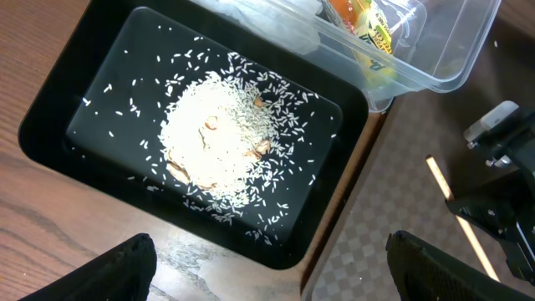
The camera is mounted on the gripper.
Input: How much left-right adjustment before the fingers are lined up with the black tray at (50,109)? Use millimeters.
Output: The left-right offset of the black tray at (50,109) with respect to the end effector is 197 millimeters to the left.
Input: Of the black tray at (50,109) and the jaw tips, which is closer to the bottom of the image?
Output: The jaw tips are closer to the bottom edge than the black tray at (50,109).
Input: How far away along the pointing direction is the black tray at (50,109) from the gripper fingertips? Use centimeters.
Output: Projected onto the approach axis, the distance from the fingertips to the black tray at (50,109) comes to 16 centimeters.
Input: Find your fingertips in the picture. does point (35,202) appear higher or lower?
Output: In the picture, point (35,202) appears higher than the fingertips.
